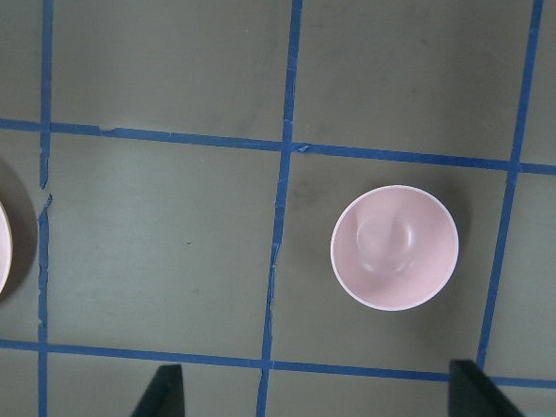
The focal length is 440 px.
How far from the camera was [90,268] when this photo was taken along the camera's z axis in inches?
17.93

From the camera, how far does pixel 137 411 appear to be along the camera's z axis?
115 millimetres

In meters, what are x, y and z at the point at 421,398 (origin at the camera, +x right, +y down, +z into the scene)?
(0.159, 0.212, 0.480)

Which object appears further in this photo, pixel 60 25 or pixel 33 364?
pixel 33 364

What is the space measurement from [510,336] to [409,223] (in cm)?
17.4

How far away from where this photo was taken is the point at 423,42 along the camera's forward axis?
426mm

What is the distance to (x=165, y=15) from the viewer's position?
16.58 inches

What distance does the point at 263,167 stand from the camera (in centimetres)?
44.2

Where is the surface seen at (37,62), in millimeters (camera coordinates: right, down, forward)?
(-235, -142, 426)

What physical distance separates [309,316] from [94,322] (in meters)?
0.23

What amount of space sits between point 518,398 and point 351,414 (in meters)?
0.19

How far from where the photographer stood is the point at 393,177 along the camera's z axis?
0.45 m

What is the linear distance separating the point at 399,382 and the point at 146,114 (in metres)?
0.39

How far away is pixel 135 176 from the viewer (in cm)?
44.2

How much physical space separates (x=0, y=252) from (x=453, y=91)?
48.0 cm

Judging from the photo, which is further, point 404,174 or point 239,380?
point 239,380

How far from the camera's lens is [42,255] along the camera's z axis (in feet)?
1.49

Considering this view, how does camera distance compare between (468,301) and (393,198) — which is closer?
(393,198)

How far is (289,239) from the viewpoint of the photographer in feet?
1.49

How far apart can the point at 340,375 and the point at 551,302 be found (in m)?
0.24

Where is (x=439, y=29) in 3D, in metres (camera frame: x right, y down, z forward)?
(0.156, -0.174, 0.424)
